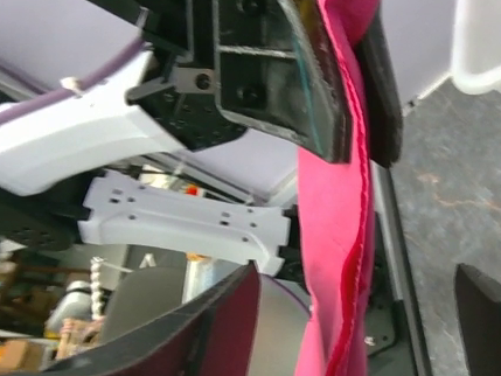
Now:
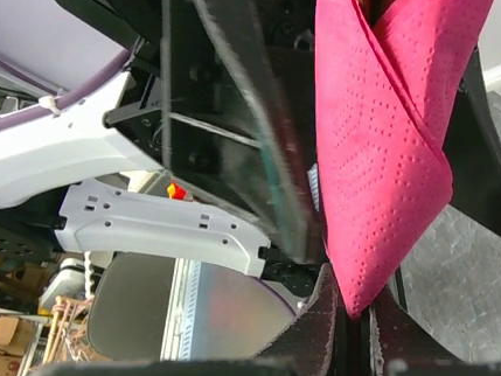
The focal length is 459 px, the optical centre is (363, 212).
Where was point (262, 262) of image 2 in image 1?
[280, 260]
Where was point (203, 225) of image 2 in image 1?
[224, 223]
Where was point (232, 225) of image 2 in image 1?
[252, 224]
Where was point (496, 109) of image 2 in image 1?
[498, 110]
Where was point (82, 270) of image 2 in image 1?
[89, 292]
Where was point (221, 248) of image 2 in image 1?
[241, 245]
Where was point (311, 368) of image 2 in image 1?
on the gripper
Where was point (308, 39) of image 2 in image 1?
hidden
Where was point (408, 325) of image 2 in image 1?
on the gripper
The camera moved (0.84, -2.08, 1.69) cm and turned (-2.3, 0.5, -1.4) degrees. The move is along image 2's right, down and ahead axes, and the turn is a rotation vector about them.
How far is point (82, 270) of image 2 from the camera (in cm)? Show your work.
In image 1: (89, 292)
Lens distortion: small
Corrected for the turn = (89, 292) rotated by (2.3, -0.5, 1.4) degrees = (84, 267)
Shift in y = 267 - 270 = -3 px, too small to triangulate
Depth by eye: about 350.2 cm
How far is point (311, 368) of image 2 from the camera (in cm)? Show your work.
In image 1: it moves with the camera, so can't triangulate
Depth by eye: about 7.1 cm
